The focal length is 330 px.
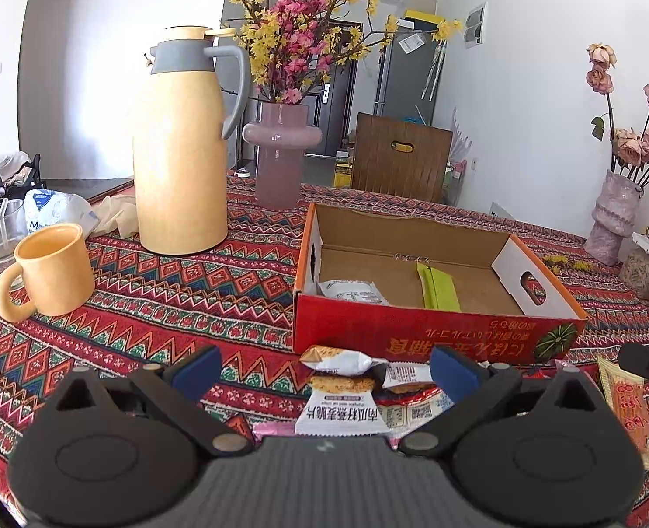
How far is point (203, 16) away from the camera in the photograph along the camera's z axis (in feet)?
6.84

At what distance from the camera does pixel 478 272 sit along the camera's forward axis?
48.3 cm

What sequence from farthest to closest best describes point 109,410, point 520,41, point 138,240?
1. point 520,41
2. point 138,240
3. point 109,410

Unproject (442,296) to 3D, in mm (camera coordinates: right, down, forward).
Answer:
(141, 38, 372)

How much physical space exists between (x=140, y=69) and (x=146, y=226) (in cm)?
298.4

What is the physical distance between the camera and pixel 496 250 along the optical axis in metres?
0.48

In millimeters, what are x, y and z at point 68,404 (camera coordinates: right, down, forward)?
(-69, 38, 62)

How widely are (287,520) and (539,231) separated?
0.93m

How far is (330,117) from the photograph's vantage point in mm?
4524

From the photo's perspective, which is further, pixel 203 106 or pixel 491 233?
pixel 491 233

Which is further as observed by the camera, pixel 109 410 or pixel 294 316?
pixel 294 316

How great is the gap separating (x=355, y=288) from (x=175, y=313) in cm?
19.9

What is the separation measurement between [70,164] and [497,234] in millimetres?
3982

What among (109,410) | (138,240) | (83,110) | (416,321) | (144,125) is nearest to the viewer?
(109,410)

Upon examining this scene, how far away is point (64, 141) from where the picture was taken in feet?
8.42

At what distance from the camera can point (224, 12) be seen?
6.872ft

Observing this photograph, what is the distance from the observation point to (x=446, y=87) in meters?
2.48

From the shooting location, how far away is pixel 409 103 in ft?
9.24

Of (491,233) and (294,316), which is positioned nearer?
(294,316)

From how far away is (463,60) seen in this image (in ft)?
6.71

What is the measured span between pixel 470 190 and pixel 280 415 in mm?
2021

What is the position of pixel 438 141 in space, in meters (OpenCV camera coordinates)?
(0.462, -0.499, 1.209)

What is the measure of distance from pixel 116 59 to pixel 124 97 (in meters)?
0.44
